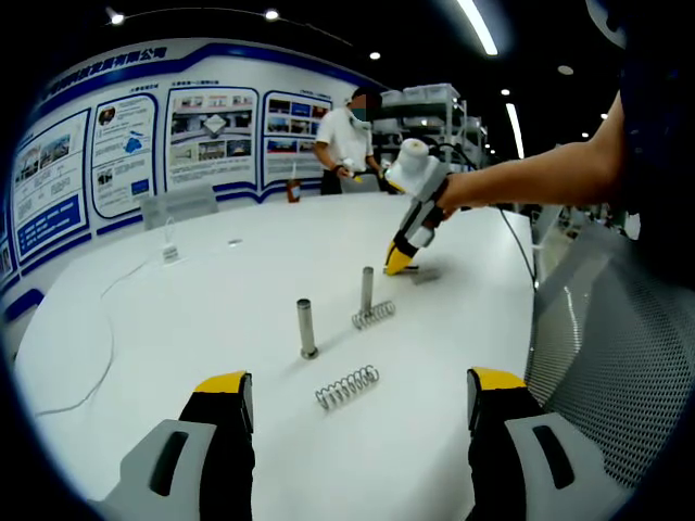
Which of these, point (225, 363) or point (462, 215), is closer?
point (225, 363)

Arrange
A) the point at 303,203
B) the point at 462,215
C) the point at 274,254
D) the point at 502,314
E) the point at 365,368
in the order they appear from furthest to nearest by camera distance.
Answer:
the point at 303,203
the point at 462,215
the point at 274,254
the point at 502,314
the point at 365,368

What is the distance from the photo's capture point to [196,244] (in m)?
0.492

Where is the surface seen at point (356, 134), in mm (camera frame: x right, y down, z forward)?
(15, -973, 1496)

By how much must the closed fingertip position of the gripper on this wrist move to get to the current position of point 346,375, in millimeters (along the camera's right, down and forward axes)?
(-10, 36, 68)

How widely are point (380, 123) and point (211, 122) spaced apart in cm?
225.6

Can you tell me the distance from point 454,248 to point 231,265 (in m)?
0.483

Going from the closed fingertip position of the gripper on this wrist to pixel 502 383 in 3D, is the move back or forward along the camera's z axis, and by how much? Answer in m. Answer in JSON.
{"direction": "back", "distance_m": 0.035}

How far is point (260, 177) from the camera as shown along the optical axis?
83.97 inches

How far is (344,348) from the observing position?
0.213 meters

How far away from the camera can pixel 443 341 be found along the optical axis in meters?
0.222

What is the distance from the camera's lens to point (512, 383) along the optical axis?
0.257ft

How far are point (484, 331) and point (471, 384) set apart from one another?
17.1cm

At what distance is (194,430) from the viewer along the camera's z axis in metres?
0.050

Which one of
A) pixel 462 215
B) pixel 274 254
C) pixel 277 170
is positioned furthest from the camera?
pixel 277 170

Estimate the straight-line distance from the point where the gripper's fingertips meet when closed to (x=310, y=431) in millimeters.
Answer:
70

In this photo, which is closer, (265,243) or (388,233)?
(265,243)

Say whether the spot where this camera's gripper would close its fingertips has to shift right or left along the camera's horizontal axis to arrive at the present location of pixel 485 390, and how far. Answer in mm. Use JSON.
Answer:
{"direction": "right", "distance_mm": 55}

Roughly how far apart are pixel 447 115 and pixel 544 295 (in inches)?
93.07

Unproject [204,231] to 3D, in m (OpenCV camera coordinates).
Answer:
(-0.476, -0.110, 0.614)

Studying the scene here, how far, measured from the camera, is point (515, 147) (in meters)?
3.369

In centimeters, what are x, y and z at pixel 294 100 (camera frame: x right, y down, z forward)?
(-67.3, -186.7, 203.6)

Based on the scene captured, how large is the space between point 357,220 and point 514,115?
194.48 inches

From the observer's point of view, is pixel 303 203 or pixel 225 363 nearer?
pixel 225 363

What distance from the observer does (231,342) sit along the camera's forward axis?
207 mm

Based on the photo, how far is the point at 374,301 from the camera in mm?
295

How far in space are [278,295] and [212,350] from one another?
0.123m
